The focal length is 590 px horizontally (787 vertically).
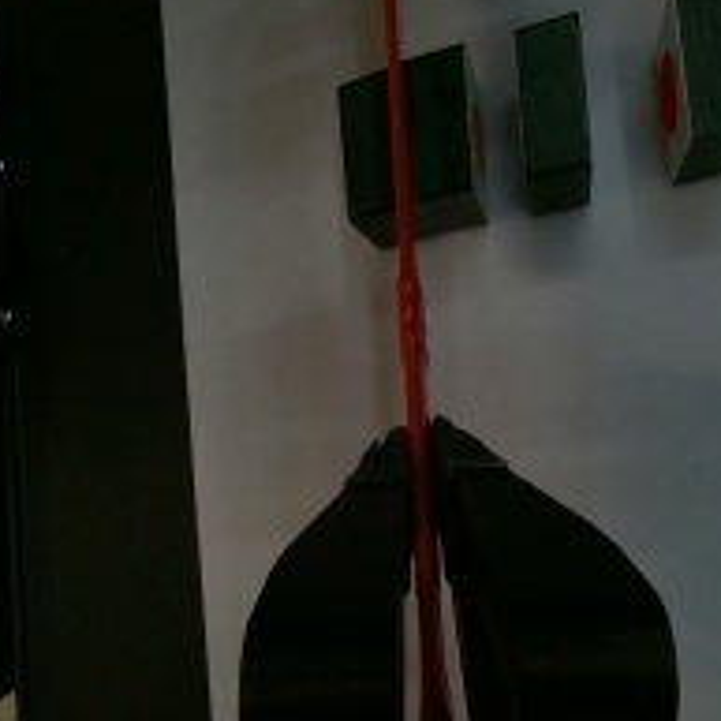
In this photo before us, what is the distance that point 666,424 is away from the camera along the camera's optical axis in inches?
7.72

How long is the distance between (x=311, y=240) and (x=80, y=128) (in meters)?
0.130

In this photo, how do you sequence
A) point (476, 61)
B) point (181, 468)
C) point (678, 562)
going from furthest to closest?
1. point (181, 468)
2. point (476, 61)
3. point (678, 562)

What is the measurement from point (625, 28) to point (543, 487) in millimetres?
128

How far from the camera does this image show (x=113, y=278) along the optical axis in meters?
0.277

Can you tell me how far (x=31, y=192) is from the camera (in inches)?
11.66

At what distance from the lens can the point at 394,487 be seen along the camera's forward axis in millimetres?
107

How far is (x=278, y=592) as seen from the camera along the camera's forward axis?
0.080 m

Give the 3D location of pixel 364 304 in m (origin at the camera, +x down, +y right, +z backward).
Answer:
(-0.017, 0.002, -0.236)

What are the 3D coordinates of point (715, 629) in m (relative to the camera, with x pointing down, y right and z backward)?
(0.068, 0.121, -0.188)

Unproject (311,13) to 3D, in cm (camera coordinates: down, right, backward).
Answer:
(-10.8, -2.0, -25.0)

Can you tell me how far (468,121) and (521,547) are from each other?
0.130 m

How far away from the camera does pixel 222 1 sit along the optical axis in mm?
265

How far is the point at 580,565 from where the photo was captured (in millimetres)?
78

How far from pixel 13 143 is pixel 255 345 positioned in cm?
15.7

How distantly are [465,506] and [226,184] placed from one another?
0.193m

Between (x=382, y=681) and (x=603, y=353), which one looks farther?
(x=603, y=353)

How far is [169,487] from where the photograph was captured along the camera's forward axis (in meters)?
0.262

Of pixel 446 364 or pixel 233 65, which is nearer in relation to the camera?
pixel 446 364

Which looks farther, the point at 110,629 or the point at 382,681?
the point at 110,629

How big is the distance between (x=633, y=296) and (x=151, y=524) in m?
0.213

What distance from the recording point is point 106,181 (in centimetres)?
28.1

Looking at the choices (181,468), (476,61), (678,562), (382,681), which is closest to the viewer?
(382,681)
